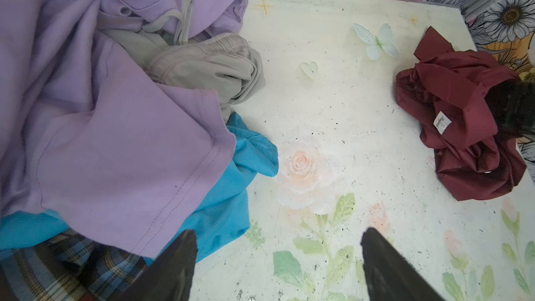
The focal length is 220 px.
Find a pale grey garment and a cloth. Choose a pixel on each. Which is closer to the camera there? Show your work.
Pale grey garment: at (218, 64), depth ≈ 23.1 cm
Cloth: at (447, 83), depth ≈ 35.5 cm
Depths: 23.1 < 35.5
Closer: pale grey garment
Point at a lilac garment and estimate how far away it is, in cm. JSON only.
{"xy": [111, 148], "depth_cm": 15.9}
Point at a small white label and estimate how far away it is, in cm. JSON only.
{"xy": [441, 123], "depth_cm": 37.4}
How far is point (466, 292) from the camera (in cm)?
36.1
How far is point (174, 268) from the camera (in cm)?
7.4
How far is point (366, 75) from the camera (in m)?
0.429
